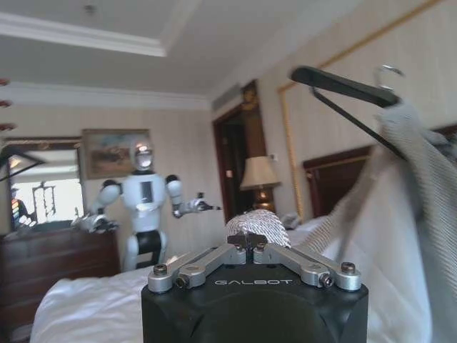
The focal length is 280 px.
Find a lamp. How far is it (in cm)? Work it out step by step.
Location: (259, 178)
Opposite edges: (243, 179), (276, 185)
Span in pixels = √((276 - 243)² + (185 - 179)²) = 34 px
True span ≈ 34.6 cm
Distance from the camera = focal length × true span / span in pixels = 280 × 34.6 / 34 = 284.9 cm
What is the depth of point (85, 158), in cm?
331.3
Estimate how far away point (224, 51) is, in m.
3.05
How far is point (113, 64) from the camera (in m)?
2.97
